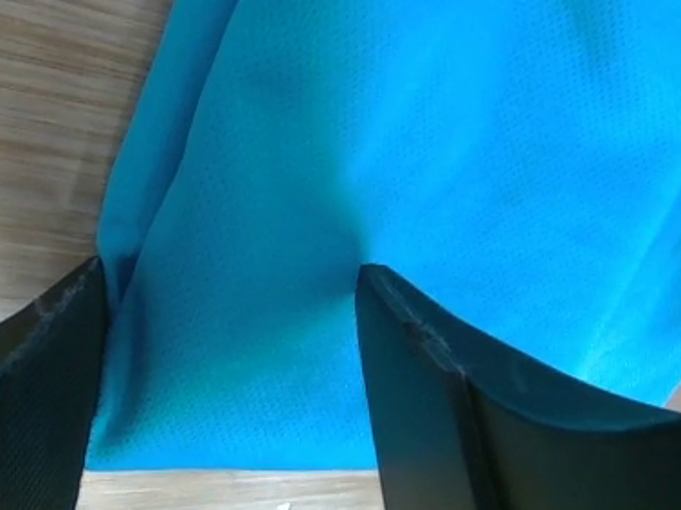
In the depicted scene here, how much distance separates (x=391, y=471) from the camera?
0.385ft

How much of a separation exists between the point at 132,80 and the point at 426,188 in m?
0.066

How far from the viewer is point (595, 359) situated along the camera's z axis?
0.694 feet

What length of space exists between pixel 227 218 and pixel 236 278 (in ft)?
0.041

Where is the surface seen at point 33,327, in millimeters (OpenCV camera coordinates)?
(-45, 11, 100)

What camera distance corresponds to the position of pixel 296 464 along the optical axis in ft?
0.547

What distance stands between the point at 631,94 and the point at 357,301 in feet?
0.257

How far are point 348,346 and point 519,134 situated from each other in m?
0.060

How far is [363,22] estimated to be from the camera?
0.124 m

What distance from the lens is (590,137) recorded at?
0.166 m

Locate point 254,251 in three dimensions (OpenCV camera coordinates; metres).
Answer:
(-0.017, -0.001, 0.136)

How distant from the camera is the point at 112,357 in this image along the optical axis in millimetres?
135

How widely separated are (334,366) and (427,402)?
6.5 centimetres

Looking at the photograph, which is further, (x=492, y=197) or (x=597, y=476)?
(x=492, y=197)

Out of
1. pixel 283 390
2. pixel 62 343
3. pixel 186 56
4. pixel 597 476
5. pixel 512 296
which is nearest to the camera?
pixel 597 476

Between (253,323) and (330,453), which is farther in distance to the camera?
(330,453)

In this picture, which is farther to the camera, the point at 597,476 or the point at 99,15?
the point at 99,15

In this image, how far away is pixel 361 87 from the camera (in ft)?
0.427

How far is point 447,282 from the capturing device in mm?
170

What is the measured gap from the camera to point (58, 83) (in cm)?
12.2

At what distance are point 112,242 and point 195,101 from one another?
33mm

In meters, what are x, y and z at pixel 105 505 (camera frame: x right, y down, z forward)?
(-0.062, 0.066, 0.186)

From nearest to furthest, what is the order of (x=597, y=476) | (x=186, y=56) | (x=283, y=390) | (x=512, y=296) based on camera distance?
(x=597, y=476)
(x=186, y=56)
(x=283, y=390)
(x=512, y=296)
